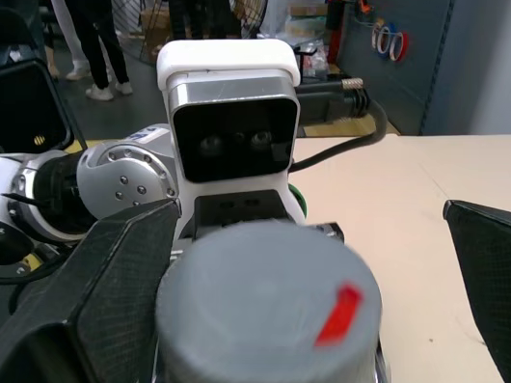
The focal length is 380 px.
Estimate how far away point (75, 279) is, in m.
0.060
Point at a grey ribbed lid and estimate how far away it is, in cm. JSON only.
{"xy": [249, 296], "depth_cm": 7.4}
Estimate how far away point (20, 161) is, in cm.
25.5
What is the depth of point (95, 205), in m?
0.233
